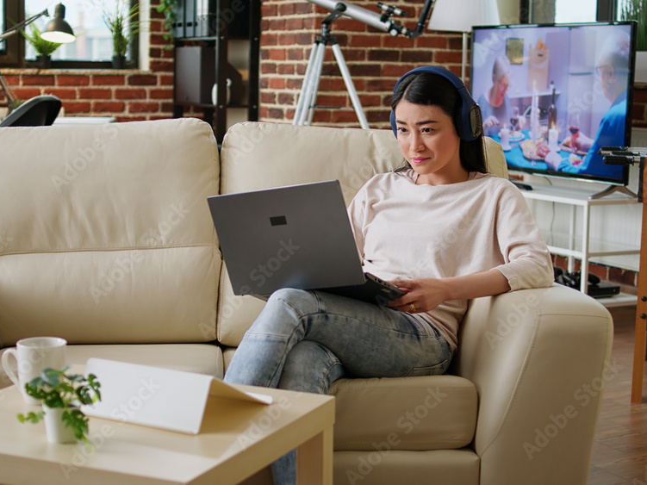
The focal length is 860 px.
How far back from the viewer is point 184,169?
6.97 feet

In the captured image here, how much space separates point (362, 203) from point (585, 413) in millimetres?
724

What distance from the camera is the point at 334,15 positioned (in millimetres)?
3756

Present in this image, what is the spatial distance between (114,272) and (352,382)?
704mm

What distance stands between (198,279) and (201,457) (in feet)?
3.24

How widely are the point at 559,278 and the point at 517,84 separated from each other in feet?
2.95

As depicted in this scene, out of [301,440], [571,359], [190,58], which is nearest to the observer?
[301,440]

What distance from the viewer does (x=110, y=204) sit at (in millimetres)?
2103

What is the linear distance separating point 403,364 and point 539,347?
0.93ft

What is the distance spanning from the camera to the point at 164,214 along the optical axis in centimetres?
211

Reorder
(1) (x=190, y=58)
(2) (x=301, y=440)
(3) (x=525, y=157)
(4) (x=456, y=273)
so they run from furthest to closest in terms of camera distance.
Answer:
(1) (x=190, y=58), (3) (x=525, y=157), (4) (x=456, y=273), (2) (x=301, y=440)

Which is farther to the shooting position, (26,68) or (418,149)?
(26,68)

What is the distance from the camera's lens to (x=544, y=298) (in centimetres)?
163

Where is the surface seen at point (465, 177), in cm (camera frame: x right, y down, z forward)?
(33, -15, 198)

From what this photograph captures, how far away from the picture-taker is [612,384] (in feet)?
9.43

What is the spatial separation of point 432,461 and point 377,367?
0.21m

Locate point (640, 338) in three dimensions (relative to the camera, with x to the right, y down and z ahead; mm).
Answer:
(992, 299, 2676)

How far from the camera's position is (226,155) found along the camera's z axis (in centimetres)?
219

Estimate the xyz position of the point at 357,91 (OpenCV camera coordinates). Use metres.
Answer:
(0.16, -0.74, 4.19)

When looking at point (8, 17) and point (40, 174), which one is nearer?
point (40, 174)

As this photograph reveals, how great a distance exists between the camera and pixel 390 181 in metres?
2.04

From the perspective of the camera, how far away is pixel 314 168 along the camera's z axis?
2.13 metres
